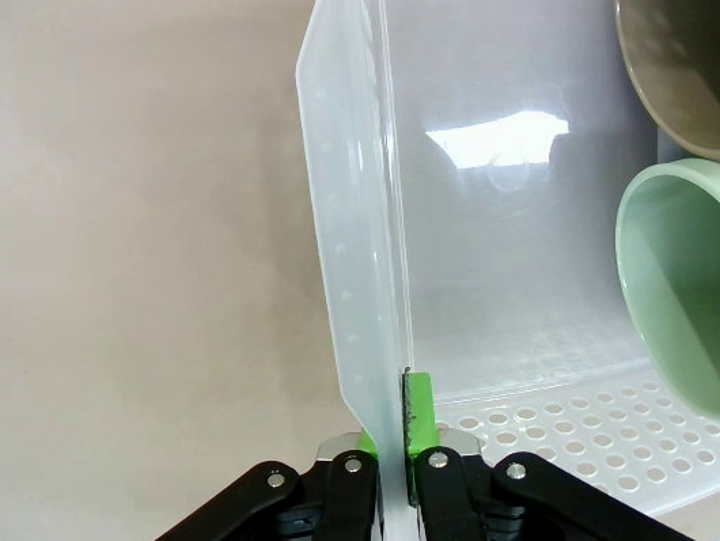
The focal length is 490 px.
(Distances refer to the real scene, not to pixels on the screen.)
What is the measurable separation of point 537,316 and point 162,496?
0.676 ft

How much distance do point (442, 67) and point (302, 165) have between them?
0.062 metres

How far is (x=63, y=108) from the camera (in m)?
0.157

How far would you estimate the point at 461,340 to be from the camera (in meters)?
0.206

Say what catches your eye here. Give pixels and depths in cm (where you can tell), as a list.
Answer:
- mint-green cup [708, 292]: 16.2 cm
- basket [356, 265]

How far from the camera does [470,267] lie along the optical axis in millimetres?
194

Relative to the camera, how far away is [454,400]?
8.57 inches

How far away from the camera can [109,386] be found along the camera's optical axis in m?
0.200

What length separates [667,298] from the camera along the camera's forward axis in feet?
0.553

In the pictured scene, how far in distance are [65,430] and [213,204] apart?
14.1cm

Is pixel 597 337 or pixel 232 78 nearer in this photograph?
pixel 232 78

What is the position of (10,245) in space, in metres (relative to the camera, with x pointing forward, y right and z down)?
(0.172, -0.149, -0.010)

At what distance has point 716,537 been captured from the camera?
1.047 ft

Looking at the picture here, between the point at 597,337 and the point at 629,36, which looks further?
the point at 597,337

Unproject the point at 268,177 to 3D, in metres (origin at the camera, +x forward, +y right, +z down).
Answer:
(0.176, -0.034, -0.034)

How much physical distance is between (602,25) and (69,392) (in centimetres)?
28.1

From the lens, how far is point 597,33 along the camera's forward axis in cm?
16.3
